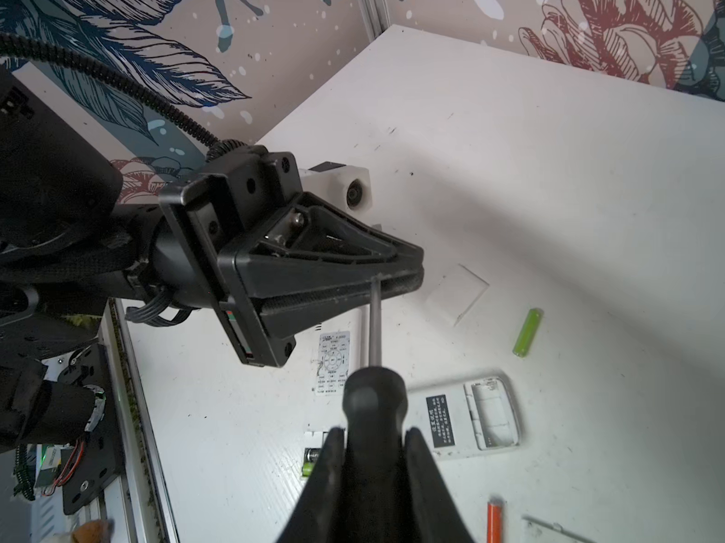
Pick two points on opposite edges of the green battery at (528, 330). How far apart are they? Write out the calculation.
Physical size ~ 4.6 cm
Edge pixels: (518, 356), (537, 308)
Apparent size = sqrt((537 - 518)**2 + (356 - 308)**2) = 52 px
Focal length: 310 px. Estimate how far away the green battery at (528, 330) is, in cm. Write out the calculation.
Depth = focal length * physical size / apparent size = 310 * 4.6 / 52 = 27.4 cm
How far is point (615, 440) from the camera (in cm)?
23.3
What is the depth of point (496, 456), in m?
0.251
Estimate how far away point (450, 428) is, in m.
0.255
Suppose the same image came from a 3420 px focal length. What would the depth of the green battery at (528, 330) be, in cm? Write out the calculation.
Depth = focal length * physical size / apparent size = 3420 * 4.6 / 52 = 302.5 cm
